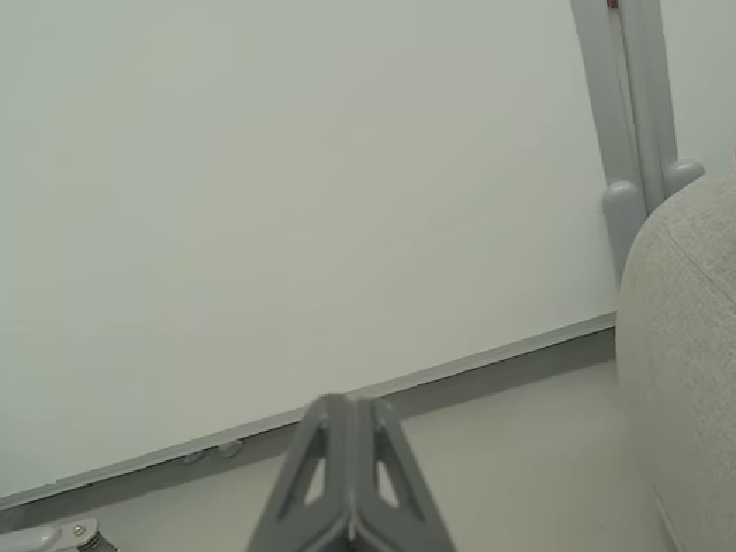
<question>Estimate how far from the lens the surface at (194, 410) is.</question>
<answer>about 90.5 centimetres</answer>
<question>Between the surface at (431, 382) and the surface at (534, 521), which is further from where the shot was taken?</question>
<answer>the surface at (431, 382)</answer>
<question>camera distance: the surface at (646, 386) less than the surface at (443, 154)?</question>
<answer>yes</answer>
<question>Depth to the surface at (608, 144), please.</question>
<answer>about 77.2 centimetres</answer>
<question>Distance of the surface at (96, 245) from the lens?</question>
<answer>about 80.2 centimetres</answer>
